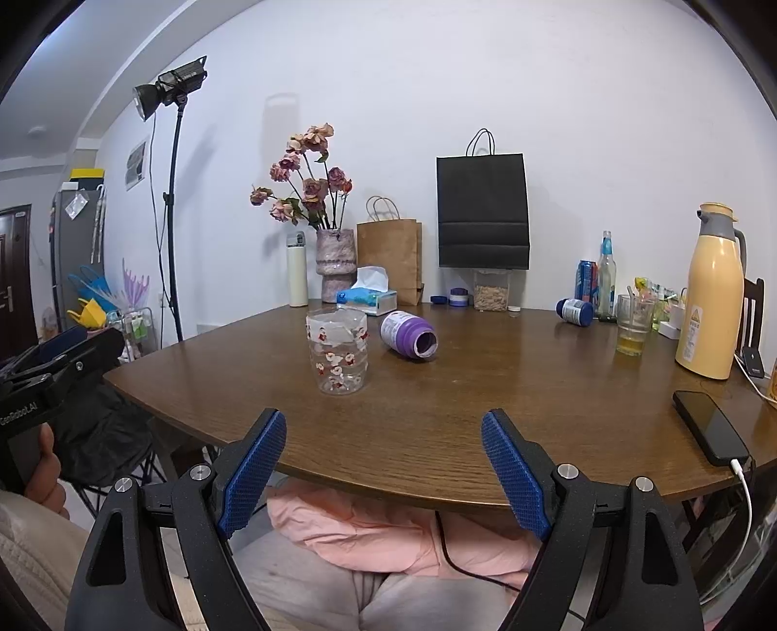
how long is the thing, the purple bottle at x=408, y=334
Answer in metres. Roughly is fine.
0.09 m.
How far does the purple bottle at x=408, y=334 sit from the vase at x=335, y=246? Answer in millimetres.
563 mm.
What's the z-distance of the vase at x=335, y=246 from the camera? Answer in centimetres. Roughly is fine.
89 cm.
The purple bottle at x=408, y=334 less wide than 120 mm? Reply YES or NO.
YES.
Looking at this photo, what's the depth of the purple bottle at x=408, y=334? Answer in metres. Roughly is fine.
0.43 m.
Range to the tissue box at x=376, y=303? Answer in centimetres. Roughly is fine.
74 cm.
